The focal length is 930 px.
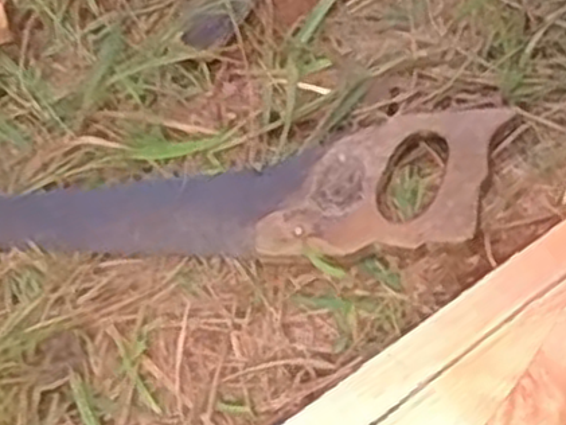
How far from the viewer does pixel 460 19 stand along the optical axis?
2.210ft

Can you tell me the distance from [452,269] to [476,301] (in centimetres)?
3.7

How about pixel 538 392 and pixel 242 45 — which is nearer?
pixel 538 392

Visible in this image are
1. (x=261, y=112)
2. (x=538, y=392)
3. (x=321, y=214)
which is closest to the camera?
(x=538, y=392)

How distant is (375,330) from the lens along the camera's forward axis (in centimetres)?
55.6

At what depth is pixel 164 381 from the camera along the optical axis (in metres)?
0.567

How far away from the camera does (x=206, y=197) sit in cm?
62.7

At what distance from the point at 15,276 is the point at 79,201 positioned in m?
0.067

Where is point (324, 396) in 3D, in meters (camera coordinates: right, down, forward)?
(0.024, 0.103, 0.528)

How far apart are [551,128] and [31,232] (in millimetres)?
348

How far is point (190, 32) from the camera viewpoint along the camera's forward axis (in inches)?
27.43

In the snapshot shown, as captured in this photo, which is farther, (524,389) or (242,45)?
(242,45)

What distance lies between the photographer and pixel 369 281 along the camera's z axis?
580 mm

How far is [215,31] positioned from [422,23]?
15.2 cm

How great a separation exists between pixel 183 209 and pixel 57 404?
0.471ft

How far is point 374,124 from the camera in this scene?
0.631 metres

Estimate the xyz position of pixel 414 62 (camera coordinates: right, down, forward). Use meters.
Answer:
(0.093, -0.107, 0.654)

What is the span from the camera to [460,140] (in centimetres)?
60.0

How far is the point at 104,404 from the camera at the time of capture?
56.4cm

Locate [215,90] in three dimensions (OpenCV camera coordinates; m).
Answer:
(-0.047, -0.087, 0.677)

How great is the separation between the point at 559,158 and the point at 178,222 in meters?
0.253

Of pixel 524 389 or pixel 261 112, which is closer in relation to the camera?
pixel 524 389

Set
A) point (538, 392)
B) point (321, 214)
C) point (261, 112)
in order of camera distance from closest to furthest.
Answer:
point (538, 392), point (321, 214), point (261, 112)
